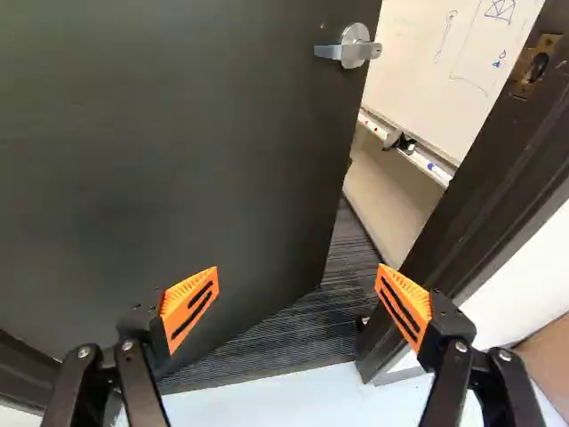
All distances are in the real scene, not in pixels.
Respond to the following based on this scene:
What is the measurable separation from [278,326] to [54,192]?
0.901 metres

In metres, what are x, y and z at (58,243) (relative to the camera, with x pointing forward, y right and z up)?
(0.388, -0.434, -0.037)

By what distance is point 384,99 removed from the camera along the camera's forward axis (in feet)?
3.473

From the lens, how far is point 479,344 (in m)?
0.717

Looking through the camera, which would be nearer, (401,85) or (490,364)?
(490,364)

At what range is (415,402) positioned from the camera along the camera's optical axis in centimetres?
79.1

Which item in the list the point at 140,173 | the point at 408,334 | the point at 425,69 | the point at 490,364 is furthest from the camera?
the point at 425,69

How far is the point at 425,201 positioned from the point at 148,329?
3.809 ft

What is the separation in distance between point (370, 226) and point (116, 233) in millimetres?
1345

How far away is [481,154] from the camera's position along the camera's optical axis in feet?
1.058

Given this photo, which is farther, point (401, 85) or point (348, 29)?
point (401, 85)

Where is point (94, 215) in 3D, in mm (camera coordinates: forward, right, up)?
(397, -371, 14)

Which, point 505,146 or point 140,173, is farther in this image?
point 140,173

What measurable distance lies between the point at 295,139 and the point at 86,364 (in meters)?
0.525

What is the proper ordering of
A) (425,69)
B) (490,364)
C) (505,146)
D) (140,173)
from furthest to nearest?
(425,69) > (140,173) > (505,146) > (490,364)

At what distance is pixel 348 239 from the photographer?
4.669 feet

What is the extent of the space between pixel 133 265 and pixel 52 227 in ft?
0.533

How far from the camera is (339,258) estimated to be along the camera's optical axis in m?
1.307

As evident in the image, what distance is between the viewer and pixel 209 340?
838 mm

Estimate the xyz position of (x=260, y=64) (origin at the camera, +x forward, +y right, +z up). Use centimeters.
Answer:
(39.4, -5.7, 29.6)

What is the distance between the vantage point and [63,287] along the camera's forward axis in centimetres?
43.3

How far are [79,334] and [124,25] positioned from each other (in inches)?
26.05

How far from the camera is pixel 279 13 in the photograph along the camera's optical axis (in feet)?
1.191
